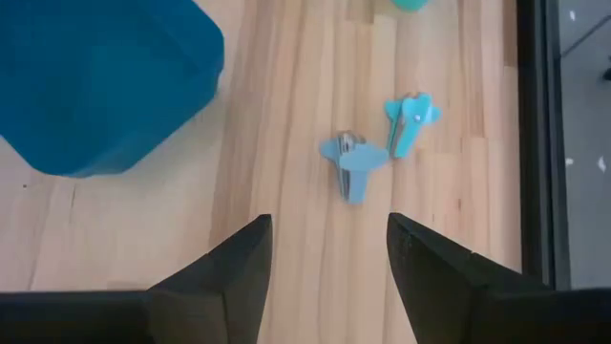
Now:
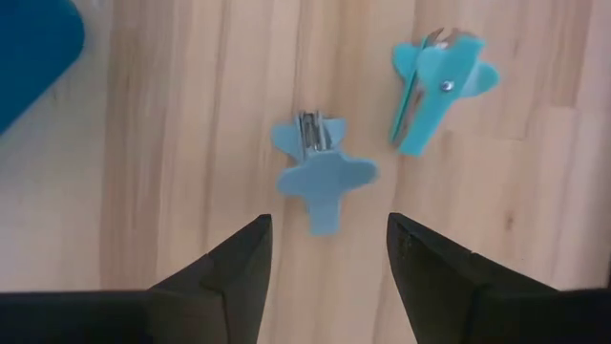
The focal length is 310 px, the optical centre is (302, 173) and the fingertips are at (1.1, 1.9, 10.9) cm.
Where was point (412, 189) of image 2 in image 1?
[402, 181]
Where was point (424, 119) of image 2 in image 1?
[406, 136]
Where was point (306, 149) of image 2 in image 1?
[342, 153]
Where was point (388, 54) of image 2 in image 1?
[381, 107]
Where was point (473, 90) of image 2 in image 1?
[430, 120]
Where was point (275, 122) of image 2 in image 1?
[322, 141]
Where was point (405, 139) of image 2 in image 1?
[396, 149]
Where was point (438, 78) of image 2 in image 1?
[412, 113]
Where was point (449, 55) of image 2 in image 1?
[416, 102]
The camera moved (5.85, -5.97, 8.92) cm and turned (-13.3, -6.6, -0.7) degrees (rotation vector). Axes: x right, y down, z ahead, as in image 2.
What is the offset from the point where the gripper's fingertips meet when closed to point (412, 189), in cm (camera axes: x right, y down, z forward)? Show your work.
Same point in image 1: (402, 181)
Lens distortion: small
With the camera's turn undone = (402, 181) rotated by (13.3, 6.6, 0.7) degrees = (446, 108)
Shift in y = 108 - 189 = -81 px
Pixels from centre = 108 - 173 = -65 px
Depth = (focal length * move down - pixels from centre * move ahead) / shift = (310 * (-5.97) - (-65) * 8.92) / (-81) = (-1850.7 - (-579.8)) / (-81) = -1270.9 / (-81) = 15.7 cm
Right of the camera = (x - centre x) * depth / focal length = (412 - 302) * 15.7 / 310 = 5.6 cm
Down from the camera = (y - centre y) * depth / focal length = (189 - 173) * 15.7 / 310 = 0.8 cm
Offset = (right, down, depth) - fingertips = (5.6, 0.8, 15.7) - (1.1, 1.9, 10.9) = (4.5, -1.1, 4.8) cm
If I closed now, would that point be between the fingertips? no
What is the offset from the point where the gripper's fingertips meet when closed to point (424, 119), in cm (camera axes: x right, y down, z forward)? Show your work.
Same point in image 1: (406, 136)
Lens distortion: small
With the camera's turn undone = (406, 136) rotated by (13.3, 6.6, 0.7) degrees = (456, 57)
Shift in y = 57 - 119 = -62 px
Pixels from centre = 57 - 173 = -116 px
Depth = (focal length * move down - pixels from centre * move ahead) / shift = (310 * (-5.97) - (-116) * 8.92) / (-62) = (-1850.7 - (-1034.72)) / (-62) = -815.98 / (-62) = 13.2 cm
Right of the camera = (x - centre x) * depth / focal length = (424 - 302) * 13.2 / 310 = 5.2 cm
Down from the camera = (y - centre y) * depth / focal length = (119 - 173) * 13.2 / 310 = -2.3 cm
Offset = (right, down, depth) - fingertips = (5.2, -2.3, 13.2) - (1.1, 1.9, 10.9) = (4.1, -4.2, 2.3) cm
If I closed now, would that point be between the fingertips? no
